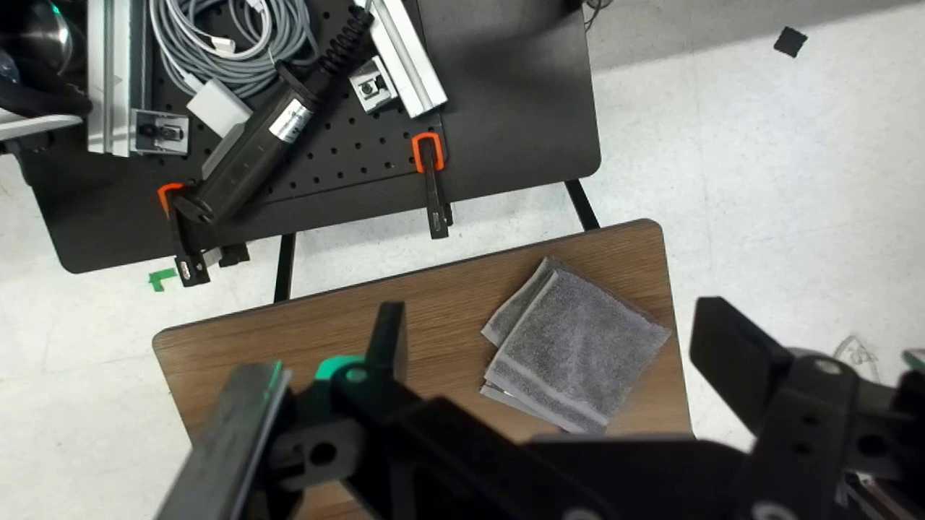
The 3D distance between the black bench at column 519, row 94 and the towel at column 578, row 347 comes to 306 mm.
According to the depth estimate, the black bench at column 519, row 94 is 594 mm from the camera.
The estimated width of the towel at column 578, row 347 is 190 mm.
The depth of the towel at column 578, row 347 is 642 mm.
